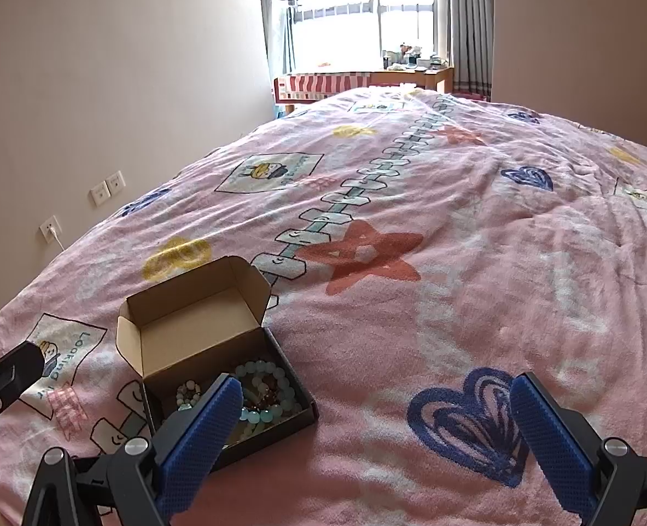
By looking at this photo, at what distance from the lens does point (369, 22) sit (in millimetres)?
2213

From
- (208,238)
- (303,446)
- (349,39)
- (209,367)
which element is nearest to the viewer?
(303,446)

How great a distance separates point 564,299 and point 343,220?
1.110 ft

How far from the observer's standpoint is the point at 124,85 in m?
1.209

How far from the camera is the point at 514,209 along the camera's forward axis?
51.0 cm

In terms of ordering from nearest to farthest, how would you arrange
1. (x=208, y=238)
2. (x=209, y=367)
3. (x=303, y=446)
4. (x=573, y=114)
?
(x=303, y=446) → (x=209, y=367) → (x=208, y=238) → (x=573, y=114)

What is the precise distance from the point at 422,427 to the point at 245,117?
6.746ft

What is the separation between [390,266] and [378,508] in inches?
11.47

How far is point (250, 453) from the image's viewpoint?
10.39 inches

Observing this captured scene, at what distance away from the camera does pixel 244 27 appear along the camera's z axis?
1.616m

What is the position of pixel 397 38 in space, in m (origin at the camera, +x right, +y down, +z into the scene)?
(0.513, -1.788, 2.179)

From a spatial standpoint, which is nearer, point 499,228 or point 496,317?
point 496,317

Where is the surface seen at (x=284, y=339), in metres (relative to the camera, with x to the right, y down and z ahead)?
(-0.043, 0.082, 0.359)

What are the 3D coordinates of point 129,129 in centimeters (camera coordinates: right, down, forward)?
(-94.5, -63.5, 132.4)

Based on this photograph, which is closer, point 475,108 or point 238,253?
point 238,253

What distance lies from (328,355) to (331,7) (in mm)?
2998

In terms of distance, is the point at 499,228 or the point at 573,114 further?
the point at 573,114

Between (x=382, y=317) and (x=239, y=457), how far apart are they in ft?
0.689

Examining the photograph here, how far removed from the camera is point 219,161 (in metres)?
0.780

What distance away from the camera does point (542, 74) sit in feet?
4.218

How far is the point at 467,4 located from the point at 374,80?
916mm

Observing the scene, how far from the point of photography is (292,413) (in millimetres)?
289

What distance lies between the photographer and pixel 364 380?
0.307m
